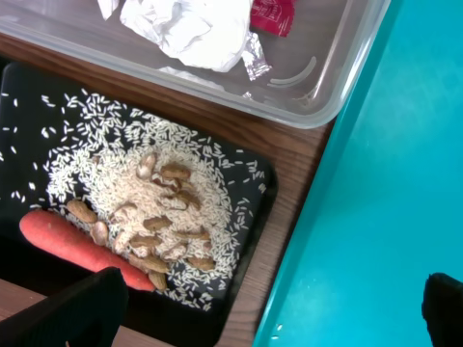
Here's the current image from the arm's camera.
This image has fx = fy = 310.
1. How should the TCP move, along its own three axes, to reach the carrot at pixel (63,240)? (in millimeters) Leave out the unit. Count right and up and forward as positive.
[-192, -104, 154]
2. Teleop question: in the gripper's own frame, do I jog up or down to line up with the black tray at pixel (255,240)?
down
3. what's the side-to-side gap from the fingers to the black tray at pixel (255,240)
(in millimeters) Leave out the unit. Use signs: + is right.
-19
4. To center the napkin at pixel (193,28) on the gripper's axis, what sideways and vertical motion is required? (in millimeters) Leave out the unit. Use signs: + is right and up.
[-53, 68]
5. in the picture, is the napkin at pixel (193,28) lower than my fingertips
no
